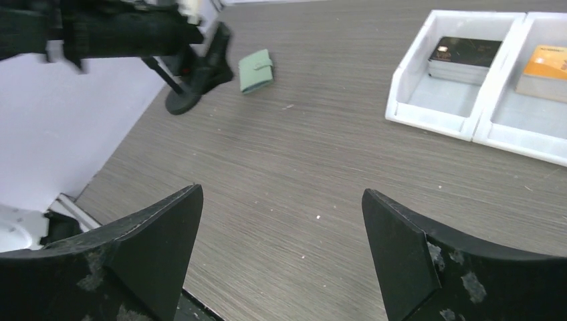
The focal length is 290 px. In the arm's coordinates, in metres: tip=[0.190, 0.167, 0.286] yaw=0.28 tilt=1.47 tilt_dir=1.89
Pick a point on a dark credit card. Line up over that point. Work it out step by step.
Dark credit card: at (459, 50)
Going straight down, the gripper lands at: (368, 285)
Gap right in the picture ~ 0.191 m
Gap up in the picture ~ 0.310 m
Picture right, in the arm's axes = (cos(yaw), sin(yaw)) = (cos(0.28), sin(0.28)) = (0.961, 0.276)
Picture up, in the arm's axes = (-sin(yaw), cos(yaw)) = (-0.276, 0.961)
Move = gap right * picture right + gap up * picture up = 0.191 * (0.961, 0.276) + 0.310 * (-0.276, 0.961) = (0.098, 0.351) m
New position = tip + move = (0.190, 0.167) + (0.098, 0.351) = (0.288, 0.518) m
Length of the move = sqrt(0.098**2 + 0.351**2) = 0.364 m
Lined up before the move (within 0.02 m)? 0.364 >= 0.02, so no
